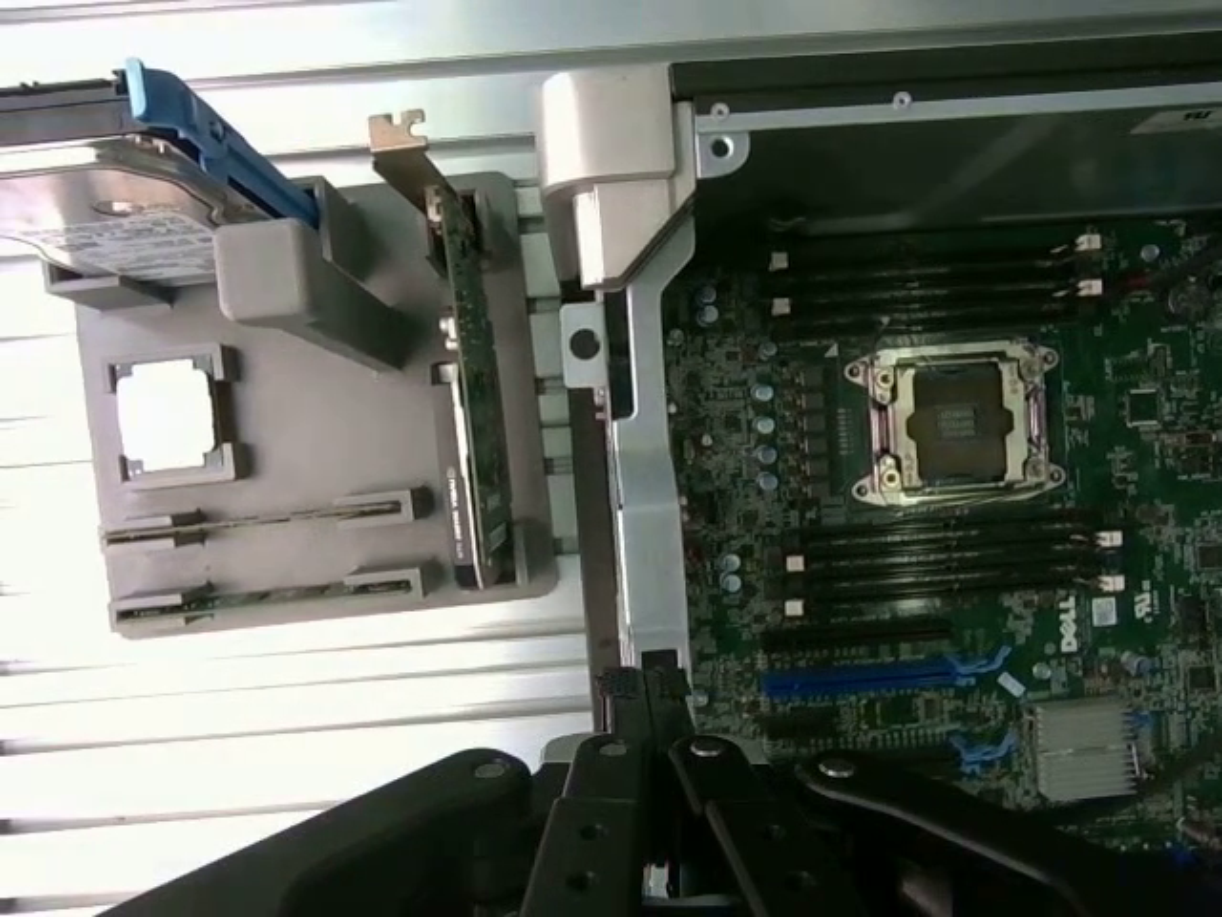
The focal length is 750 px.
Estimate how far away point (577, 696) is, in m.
0.373
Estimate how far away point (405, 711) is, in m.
0.373
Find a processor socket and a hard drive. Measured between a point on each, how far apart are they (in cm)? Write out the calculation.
Processor socket: pixel (957, 409), depth ≈ 35.3 cm
Hard drive: pixel (121, 170), depth ≈ 22.7 cm
Difference across the image ≈ 32.0 cm
Depth difference = 35.3 - 22.7 = 12.6 cm
Total distance = √(difference across the image² + depth difference²) = √(32.0² + 12.6²) = 34.4 cm
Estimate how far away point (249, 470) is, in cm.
35.9
